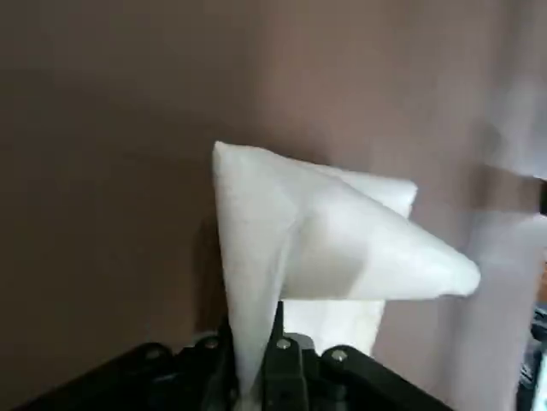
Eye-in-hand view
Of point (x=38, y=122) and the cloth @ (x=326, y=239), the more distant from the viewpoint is the cloth @ (x=326, y=239).
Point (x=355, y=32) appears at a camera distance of 25.4 cm.
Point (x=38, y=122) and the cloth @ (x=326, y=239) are 14.1 cm apart.
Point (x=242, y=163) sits 15.4 cm from the camera.
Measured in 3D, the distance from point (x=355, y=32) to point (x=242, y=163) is 17.0 cm.
